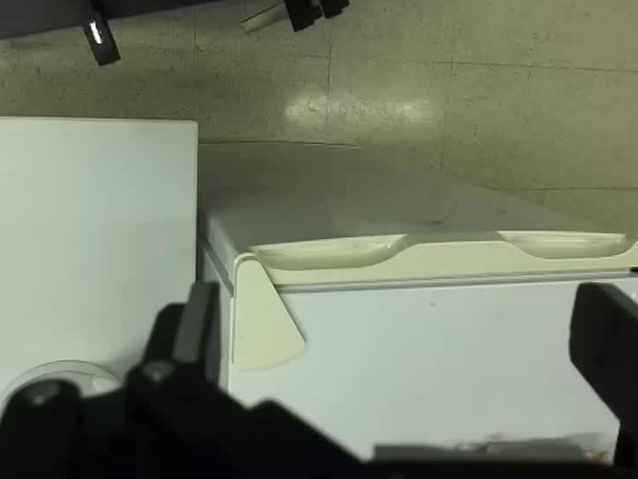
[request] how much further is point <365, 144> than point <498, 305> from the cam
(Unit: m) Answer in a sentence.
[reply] Point <365, 144> is 0.88 meters farther back.
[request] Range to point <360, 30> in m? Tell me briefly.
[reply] Depth: 1.53 meters.
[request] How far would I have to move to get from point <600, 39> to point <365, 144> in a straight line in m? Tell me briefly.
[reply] Just about 0.70 meters.
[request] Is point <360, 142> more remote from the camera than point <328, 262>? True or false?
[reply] True.
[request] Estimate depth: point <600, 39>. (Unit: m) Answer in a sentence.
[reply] It's roughly 1.74 meters from the lens.
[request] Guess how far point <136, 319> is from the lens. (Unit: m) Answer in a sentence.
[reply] The camera is 0.74 meters from point <136, 319>.
